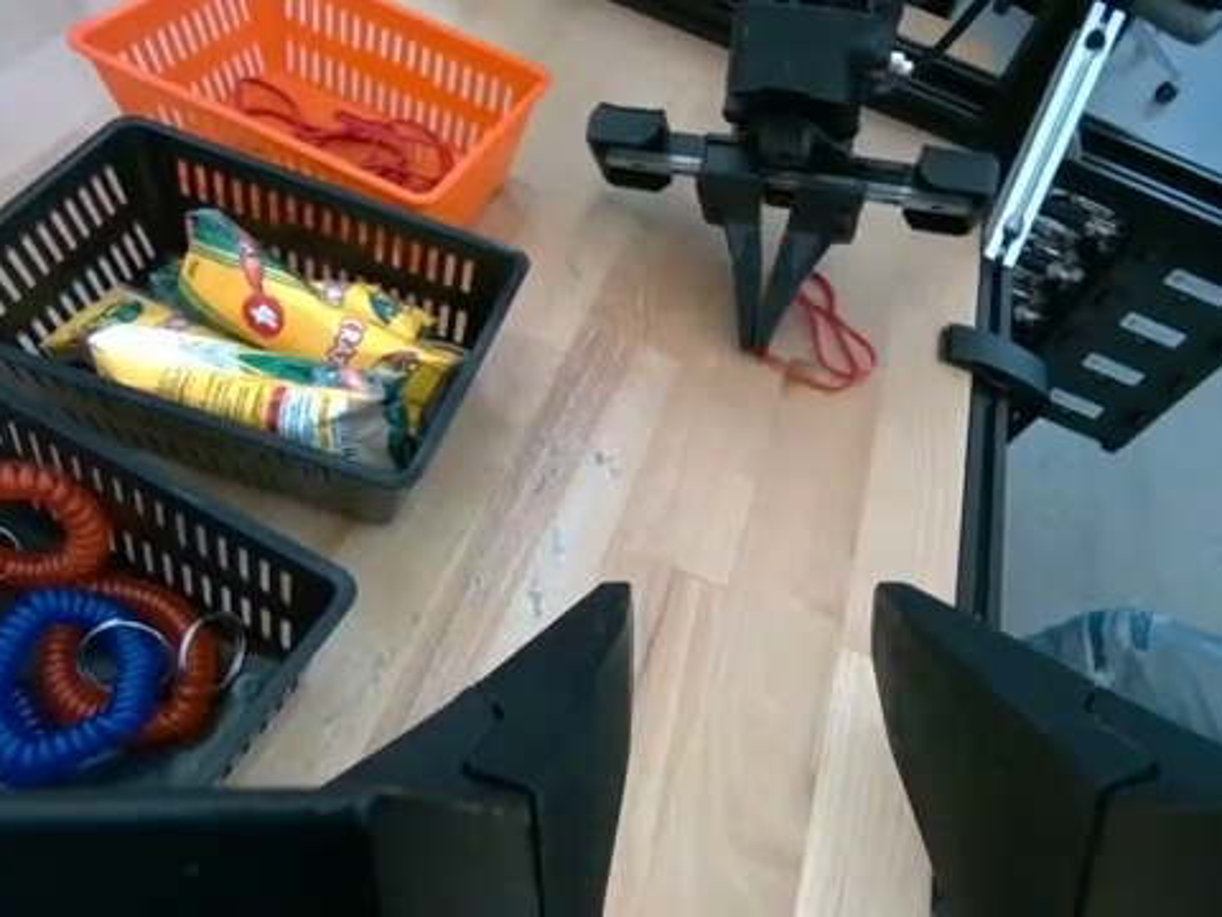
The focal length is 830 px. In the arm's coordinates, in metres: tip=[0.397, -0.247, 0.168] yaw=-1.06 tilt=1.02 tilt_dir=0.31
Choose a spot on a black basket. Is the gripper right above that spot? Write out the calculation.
Black basket: pixel (87, 230)
Going straight down, the gripper lands at: (527, 861)
Gap right in the picture: about -0.179 m
Gap up in the picture: about 0.185 m
Picture right, in the arm's axes = (cos(yaw), sin(yaw)) = (cos(-1.06), sin(-1.06)) = (0.489, -0.872)
Picture up, in the arm's axes = (-sin(yaw), cos(yaw)) = (0.872, 0.489)
Move = gap right * picture right + gap up * picture up = -0.179 * (0.489, -0.872) + 0.185 * (0.872, 0.489) = (0.074, 0.247) m
New position = tip + move = (0.397, -0.247) + (0.074, 0.247) = (0.471, 0.000) m
Length of the move = sqrt(0.074^2 + 0.247^2) = 0.258 m
Lined up (within 0.02 m)? 0.258 >= 0.02, so no
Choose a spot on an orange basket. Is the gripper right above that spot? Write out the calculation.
Orange basket: pixel (357, 59)
Going straight down, the gripper lands at: (527, 861)
Gap right in the picture: about -0.123 m
Gap up in the picture: about 0.335 m
Picture right, in the arm's axes = (cos(yaw), sin(yaw)) = (cos(-1.06), sin(-1.06)) = (0.489, -0.872)
Picture up, in the arm's axes = (-sin(yaw), cos(yaw)) = (0.872, 0.489)
Move = gap right * picture right + gap up * picture up = -0.123 * (0.489, -0.872) + 0.335 * (0.872, 0.489) = (0.232, 0.271) m
New position = tip + move = (0.397, -0.247) + (0.232, 0.271) = (0.629, 0.024) m
Length of the move = sqrt(0.232^2 + 0.271^2) = 0.357 m
Lined up (within 0.02 m)? 0.357 >= 0.02, so no
